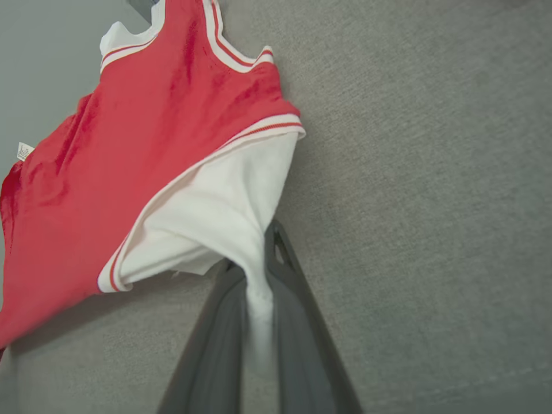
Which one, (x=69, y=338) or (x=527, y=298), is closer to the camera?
(x=527, y=298)

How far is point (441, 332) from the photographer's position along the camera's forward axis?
5.32 inches

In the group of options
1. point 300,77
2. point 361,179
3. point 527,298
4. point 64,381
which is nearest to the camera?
point 527,298

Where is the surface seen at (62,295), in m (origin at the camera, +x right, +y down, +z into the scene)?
(-0.181, 0.076, 0.222)

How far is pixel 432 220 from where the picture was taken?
144mm

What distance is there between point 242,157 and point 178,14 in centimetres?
21.8

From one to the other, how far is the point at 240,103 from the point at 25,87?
82.0 centimetres

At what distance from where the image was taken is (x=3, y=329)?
0.255 metres

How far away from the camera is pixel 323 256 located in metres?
0.162

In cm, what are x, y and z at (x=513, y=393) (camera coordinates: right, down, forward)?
(10.2, 8.0, 12.5)

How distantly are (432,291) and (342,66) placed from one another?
0.464ft

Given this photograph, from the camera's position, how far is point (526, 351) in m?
0.122

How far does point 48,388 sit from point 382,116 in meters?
0.379

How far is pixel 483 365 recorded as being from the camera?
0.420 ft

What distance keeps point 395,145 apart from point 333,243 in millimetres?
63

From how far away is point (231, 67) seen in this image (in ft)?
0.711

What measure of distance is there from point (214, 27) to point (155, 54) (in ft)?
0.213

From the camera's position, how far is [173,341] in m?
0.195

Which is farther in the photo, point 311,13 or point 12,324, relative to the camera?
point 12,324

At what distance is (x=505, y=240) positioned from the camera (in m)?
0.131

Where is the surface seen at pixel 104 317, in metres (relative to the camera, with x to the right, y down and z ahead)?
(-0.147, 0.095, 0.229)

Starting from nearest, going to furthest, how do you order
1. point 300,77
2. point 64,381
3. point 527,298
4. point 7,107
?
1. point 527,298
2. point 300,77
3. point 64,381
4. point 7,107

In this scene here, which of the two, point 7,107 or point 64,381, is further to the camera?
point 7,107
